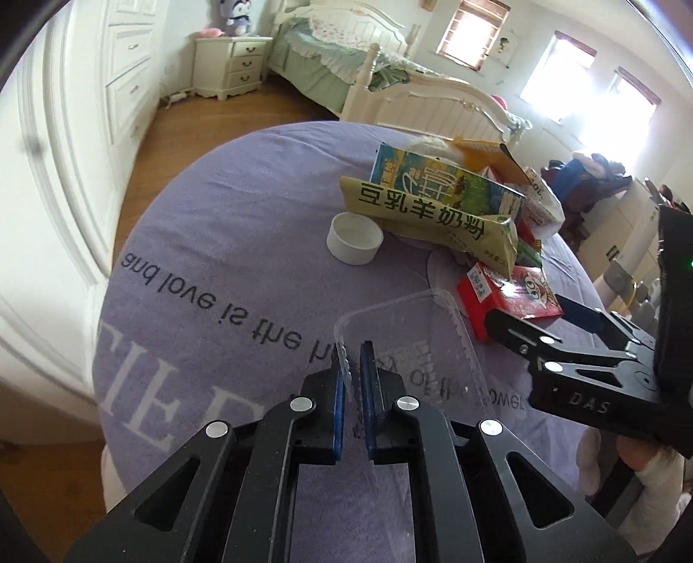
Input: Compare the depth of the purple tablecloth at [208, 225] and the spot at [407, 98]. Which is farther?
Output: The spot at [407, 98]
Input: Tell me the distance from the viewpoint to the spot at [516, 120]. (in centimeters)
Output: 169 cm
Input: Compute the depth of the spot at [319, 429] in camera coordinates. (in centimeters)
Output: 7 cm
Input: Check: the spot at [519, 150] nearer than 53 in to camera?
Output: No
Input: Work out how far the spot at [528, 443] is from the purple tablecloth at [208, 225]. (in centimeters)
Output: 26 cm
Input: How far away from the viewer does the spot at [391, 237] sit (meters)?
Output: 0.20 m
